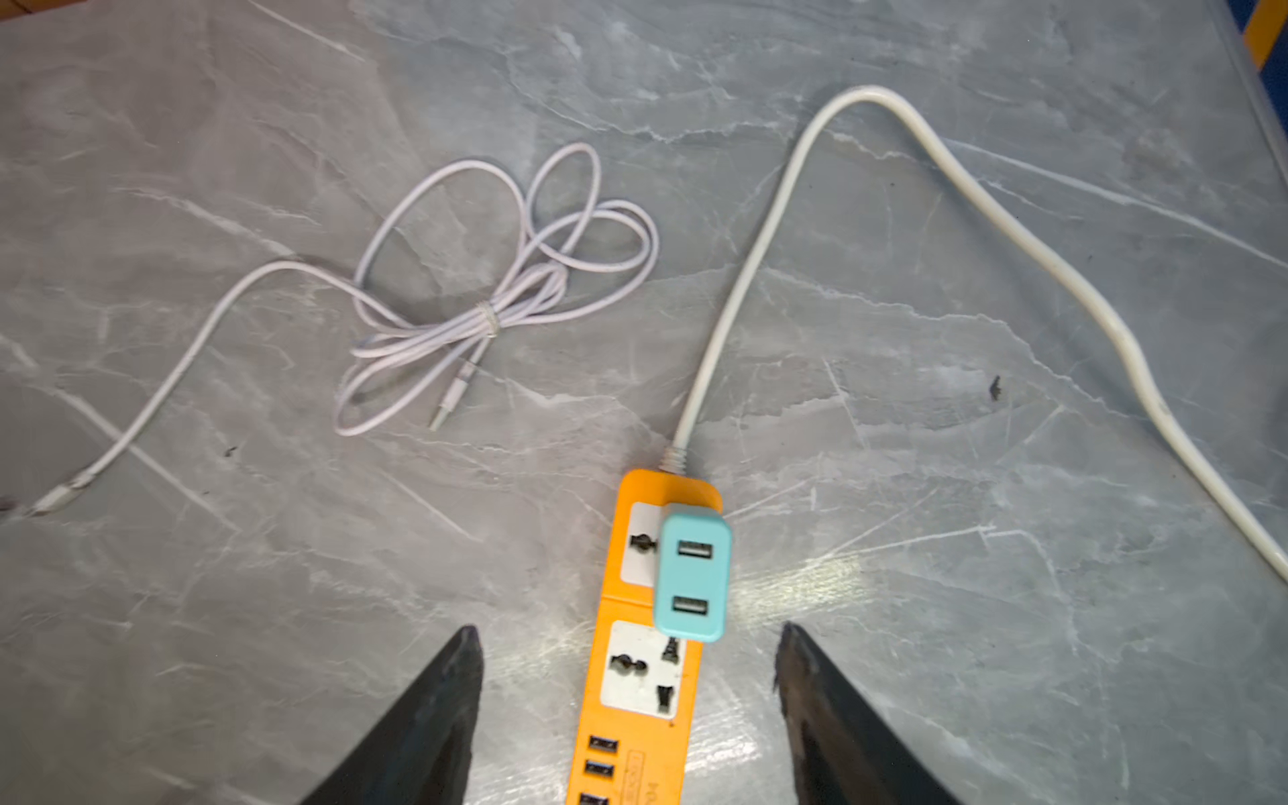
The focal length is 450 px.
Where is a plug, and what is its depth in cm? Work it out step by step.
Pixel: (695, 538)
Opposite edges: (657, 570), (729, 575)
Size in pixels = √((729 - 657)² + (575 - 570)²) = 72 px
Actual size ≈ 2.6 cm
Depth = focal length × actual size / size in pixels = 450 × 2.6 / 72 = 16.2 cm
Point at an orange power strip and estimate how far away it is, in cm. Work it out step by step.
Pixel: (637, 702)
Opposite edges: (595, 635), (701, 652)
Size in pixels = √((701 - 595)² + (652 - 635)²) = 107 px
Actual size ≈ 4.9 cm
Depth = focal length × actual size / size in pixels = 450 × 4.9 / 107 = 20.6 cm
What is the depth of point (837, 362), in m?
0.247
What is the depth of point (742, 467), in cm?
24.2
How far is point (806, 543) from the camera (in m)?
0.236
